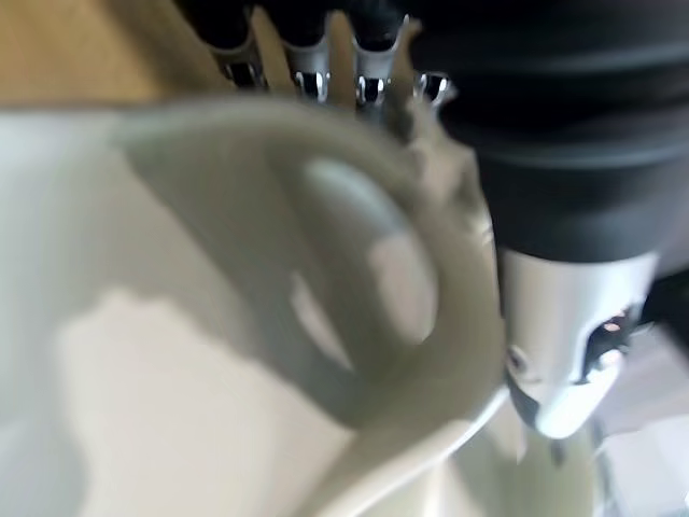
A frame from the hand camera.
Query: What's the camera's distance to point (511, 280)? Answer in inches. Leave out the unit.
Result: 3
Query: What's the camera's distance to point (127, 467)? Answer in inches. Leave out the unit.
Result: 5
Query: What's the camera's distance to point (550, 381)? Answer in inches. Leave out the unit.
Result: 4
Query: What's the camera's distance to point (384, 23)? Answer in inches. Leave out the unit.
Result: 4
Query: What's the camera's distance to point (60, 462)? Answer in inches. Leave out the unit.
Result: 5
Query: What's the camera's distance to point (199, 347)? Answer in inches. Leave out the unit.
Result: 5
